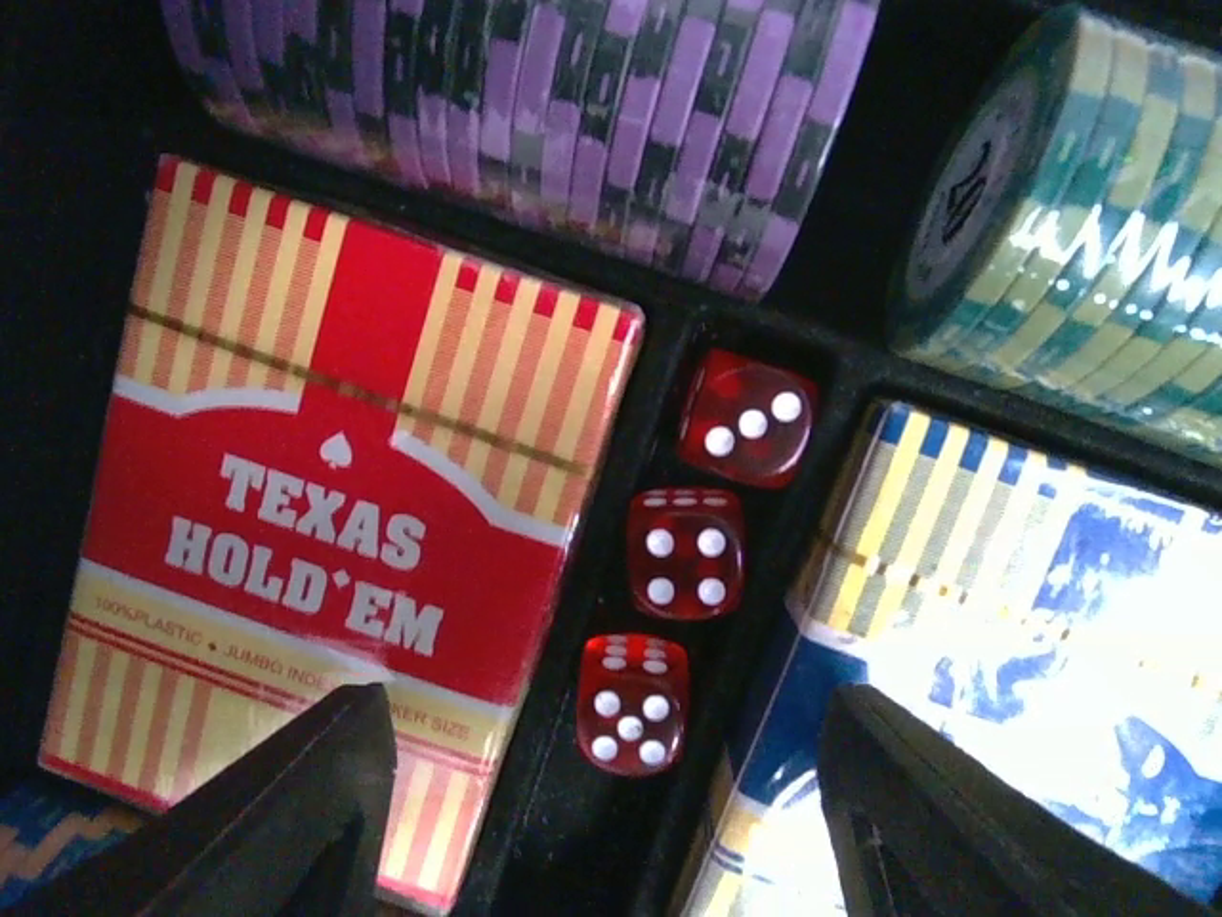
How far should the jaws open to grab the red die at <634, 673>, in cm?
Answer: Around 1.5cm across.
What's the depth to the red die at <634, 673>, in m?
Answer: That's 0.107m.
